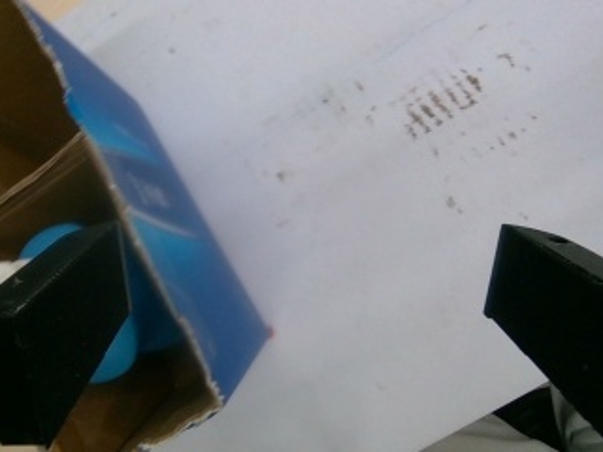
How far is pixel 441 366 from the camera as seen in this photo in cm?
34.7

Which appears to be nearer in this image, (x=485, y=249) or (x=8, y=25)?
(x=8, y=25)

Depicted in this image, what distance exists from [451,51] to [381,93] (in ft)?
0.221

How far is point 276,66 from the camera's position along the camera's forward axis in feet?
1.185

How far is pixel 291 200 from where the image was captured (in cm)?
35.5

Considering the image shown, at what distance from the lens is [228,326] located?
256 mm

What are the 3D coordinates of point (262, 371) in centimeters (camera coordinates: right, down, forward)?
(-3.4, 12.6, 35.0)

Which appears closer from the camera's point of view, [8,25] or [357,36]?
[8,25]

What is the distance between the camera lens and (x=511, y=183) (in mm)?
351

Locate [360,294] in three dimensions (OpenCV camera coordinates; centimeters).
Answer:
(4.9, 5.8, 35.1)

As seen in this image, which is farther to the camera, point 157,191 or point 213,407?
point 157,191

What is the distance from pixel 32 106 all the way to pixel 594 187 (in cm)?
44.7

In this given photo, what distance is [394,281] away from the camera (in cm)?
35.0

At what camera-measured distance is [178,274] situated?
215mm

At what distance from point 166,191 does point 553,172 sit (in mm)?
308

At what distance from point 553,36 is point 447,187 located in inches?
5.96

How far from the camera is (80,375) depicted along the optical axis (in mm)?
76

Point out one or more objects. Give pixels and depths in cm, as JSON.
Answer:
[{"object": "box", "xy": [193, 277], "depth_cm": 23.9}]
